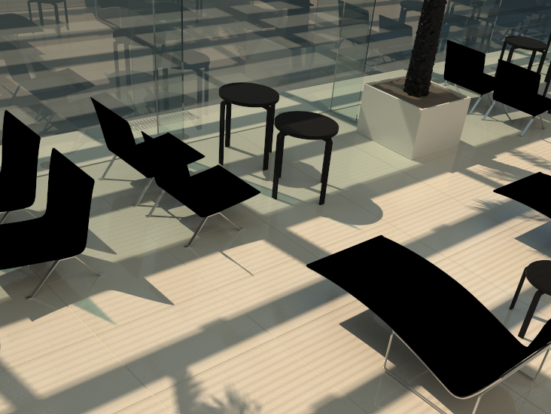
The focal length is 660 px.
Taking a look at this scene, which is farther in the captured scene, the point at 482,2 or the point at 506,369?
the point at 482,2

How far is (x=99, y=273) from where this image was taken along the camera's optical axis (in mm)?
5813

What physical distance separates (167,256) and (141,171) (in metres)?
1.12

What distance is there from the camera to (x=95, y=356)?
192 inches

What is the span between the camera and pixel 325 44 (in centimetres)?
930

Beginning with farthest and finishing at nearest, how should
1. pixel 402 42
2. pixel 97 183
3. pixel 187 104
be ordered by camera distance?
pixel 402 42
pixel 187 104
pixel 97 183

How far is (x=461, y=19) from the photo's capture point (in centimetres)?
1101

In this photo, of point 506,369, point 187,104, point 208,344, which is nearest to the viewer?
point 506,369

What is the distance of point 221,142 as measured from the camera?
7.86m

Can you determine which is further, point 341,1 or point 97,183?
point 341,1

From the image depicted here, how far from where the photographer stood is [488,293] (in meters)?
6.06

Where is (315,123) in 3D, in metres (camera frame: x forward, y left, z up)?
(7.25, -0.43, 0.85)

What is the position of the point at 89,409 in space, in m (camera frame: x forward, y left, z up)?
(4.38, 1.28, -1.36)

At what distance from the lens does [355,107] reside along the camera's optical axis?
9.48m

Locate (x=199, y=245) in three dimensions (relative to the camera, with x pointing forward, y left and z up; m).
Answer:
(6.38, 0.73, -0.37)

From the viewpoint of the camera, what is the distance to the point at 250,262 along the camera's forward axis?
6.18 m

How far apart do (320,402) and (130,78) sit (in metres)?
4.46

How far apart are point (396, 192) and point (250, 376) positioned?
12.0 feet

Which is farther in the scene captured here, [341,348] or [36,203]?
[36,203]

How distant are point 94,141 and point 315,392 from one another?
13.8 feet

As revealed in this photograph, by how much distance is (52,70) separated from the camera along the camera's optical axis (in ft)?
23.0

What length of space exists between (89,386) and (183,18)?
14.9 ft

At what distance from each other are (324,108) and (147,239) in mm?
4226
